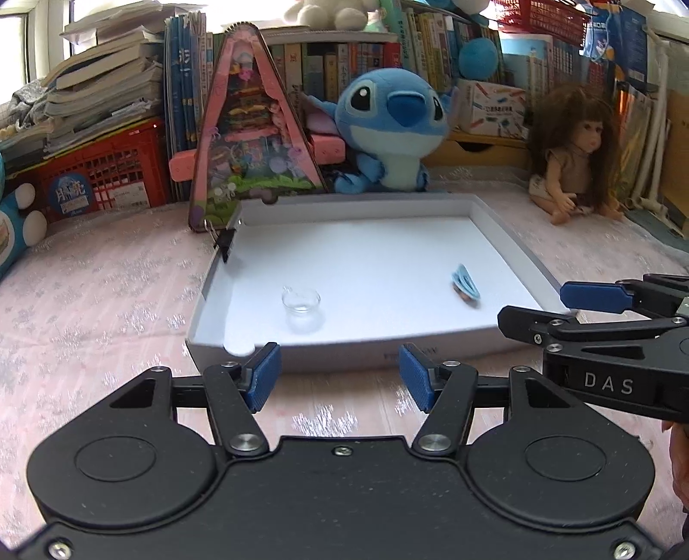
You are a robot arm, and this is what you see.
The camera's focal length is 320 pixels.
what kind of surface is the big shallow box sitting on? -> pale pink patterned cloth
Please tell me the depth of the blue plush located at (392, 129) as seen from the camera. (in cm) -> 34.7
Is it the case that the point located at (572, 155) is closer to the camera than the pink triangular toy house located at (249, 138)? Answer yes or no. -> no
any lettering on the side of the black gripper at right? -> Yes, it reads DAS in light capital letters.
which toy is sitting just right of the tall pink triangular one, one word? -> Stitch
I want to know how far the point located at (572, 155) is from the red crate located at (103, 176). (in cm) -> 75.7
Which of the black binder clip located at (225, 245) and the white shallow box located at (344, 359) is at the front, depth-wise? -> white shallow box
